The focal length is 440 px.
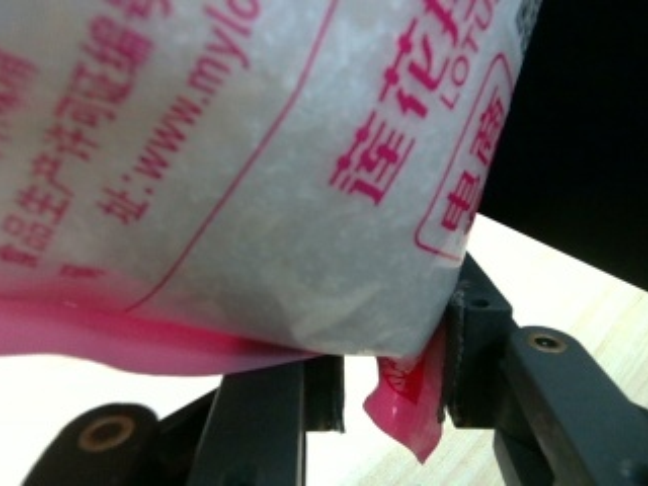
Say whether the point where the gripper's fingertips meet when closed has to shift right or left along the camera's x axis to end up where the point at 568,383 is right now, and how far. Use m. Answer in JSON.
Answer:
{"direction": "right", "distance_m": 0.021}

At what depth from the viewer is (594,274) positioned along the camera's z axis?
28.4cm

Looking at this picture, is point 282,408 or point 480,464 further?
point 480,464

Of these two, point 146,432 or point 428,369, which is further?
point 428,369

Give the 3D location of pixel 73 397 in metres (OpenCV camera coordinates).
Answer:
(-0.089, 0.056, 0.161)

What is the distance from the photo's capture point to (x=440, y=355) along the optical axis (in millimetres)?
82

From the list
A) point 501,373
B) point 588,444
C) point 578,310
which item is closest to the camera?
point 588,444

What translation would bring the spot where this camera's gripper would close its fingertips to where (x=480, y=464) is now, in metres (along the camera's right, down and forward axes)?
(0.042, 0.074, 0.044)

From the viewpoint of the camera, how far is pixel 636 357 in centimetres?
21.9

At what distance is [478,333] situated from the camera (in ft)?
0.246

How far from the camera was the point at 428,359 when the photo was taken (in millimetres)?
85

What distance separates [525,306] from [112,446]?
0.236m

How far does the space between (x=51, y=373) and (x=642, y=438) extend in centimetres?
18.5

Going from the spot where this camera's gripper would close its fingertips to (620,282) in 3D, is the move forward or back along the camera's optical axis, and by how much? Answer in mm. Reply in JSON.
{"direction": "forward", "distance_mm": 169}

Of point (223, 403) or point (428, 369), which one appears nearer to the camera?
point (223, 403)

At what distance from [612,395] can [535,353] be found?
0.012 m

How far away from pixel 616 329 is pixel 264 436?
25.1 cm

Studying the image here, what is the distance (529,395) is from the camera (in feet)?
0.209

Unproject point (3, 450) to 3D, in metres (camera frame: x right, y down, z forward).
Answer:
(-0.101, 0.065, 0.142)

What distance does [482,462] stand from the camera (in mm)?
158

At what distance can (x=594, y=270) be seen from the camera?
0.290 metres

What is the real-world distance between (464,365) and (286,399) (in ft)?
0.114

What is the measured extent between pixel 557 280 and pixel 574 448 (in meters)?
0.251

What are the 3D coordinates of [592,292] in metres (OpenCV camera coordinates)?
(0.167, 0.031, 0.265)

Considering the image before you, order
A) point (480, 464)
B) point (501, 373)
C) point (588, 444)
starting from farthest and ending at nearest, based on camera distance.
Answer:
point (480, 464) > point (501, 373) > point (588, 444)

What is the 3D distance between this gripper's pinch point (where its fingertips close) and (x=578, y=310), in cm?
19.1

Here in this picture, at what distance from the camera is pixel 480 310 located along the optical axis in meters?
0.074
